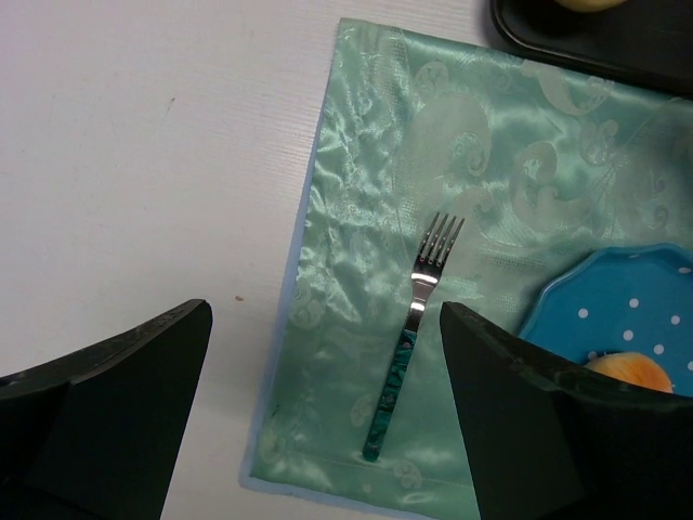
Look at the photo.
### how far between the fork at <413, 326> and the spot at <335, 65>
218 millimetres or so.

### how far between the spot at <381, 43> and the spot at <488, 170>
130 millimetres or so.

### how far between the spot at <157, 394> and the spot at <231, 210>
255 millimetres or so.

### how far between the spot at <401, 347> and the spot at <494, 66>
234 millimetres or so.

